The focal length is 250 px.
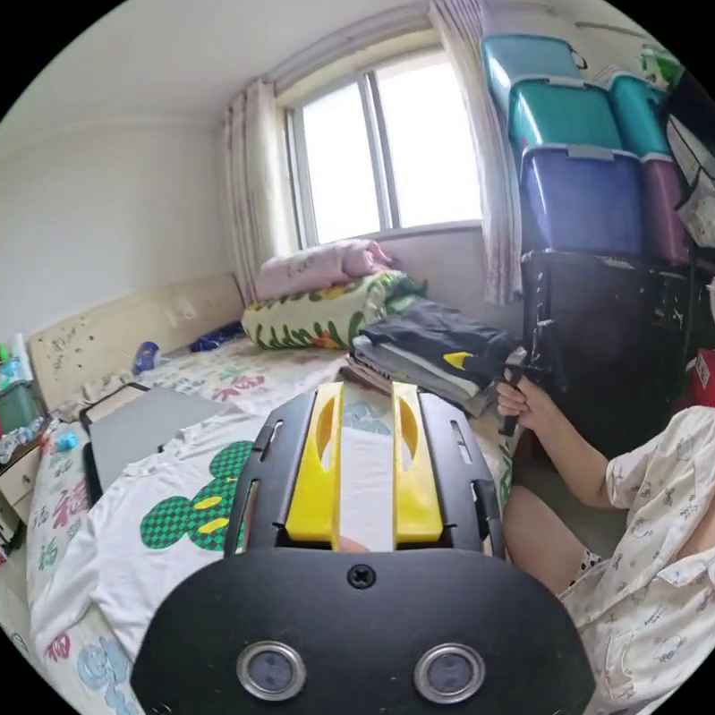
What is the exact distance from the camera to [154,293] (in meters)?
3.093

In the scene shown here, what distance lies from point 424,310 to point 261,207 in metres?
3.190

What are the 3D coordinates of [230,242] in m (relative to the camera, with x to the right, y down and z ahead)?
(-2.254, -2.055, 3.907)

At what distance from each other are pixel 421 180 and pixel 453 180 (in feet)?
1.314

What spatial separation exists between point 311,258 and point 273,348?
3.326 ft

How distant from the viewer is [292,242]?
3500mm

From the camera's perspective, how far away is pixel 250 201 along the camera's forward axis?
10.678 ft

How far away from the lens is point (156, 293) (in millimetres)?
3112

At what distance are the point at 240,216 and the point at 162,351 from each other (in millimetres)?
2395

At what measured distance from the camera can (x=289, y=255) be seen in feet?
8.349

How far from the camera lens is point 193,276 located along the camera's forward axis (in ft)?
11.830

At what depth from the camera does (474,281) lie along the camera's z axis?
7.603 feet

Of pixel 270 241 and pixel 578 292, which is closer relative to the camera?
pixel 578 292

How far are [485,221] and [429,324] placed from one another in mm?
1594

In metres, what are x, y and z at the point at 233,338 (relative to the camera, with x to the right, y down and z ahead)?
(-1.905, -0.310, 3.588)

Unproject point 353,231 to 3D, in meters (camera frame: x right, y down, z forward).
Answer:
(-0.063, -1.758, 3.268)

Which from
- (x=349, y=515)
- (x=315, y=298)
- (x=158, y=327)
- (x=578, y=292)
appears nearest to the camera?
(x=349, y=515)

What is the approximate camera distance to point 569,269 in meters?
1.067

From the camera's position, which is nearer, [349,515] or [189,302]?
[349,515]

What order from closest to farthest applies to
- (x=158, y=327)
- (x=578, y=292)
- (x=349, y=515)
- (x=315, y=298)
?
(x=349, y=515) < (x=578, y=292) < (x=315, y=298) < (x=158, y=327)

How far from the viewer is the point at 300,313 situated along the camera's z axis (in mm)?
2213

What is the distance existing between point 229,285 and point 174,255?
1.150 meters

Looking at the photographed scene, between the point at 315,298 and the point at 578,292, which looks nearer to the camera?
the point at 578,292
